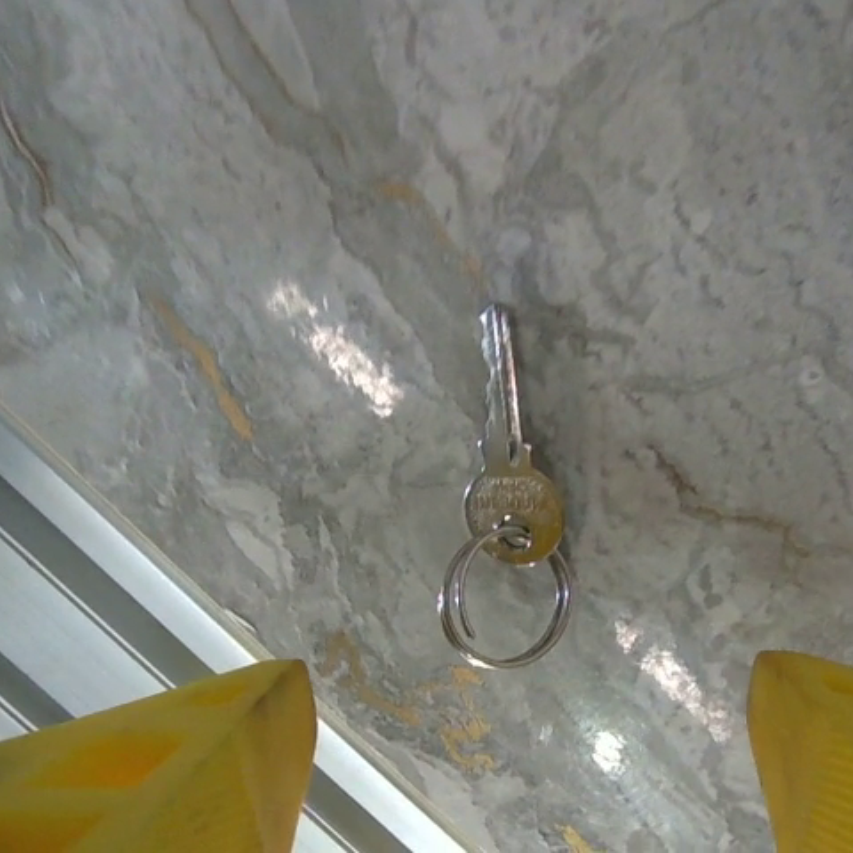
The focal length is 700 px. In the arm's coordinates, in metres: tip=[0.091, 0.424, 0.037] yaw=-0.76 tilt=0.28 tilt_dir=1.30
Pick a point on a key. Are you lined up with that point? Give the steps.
Key: pixel (509, 493)
Where the gripper would land: (546, 629)
Error right in the picture ≈ -0.005 m
Error up in the picture ≈ 0.023 m
Picture right, in the arm's axes = (cos(yaw), sin(yaw)) = (cos(-0.76), sin(-0.76)) = (0.725, -0.689)
Picture up, in the arm's axes = (-sin(yaw), cos(yaw)) = (0.689, 0.725)
Move = error right × picture right + error up × picture up = -0.005 × (0.725, -0.689) + 0.023 × (0.689, 0.725) = (0.012, 0.020) m
Goal = tip + move = (0.091, 0.424) + (0.012, 0.020) = (0.103, 0.444) m
Length of the move = √(0.012² + 0.020²) = 0.023 m
Lined up (within 0.02 m)? 0.023 ≥ 0.02, so no
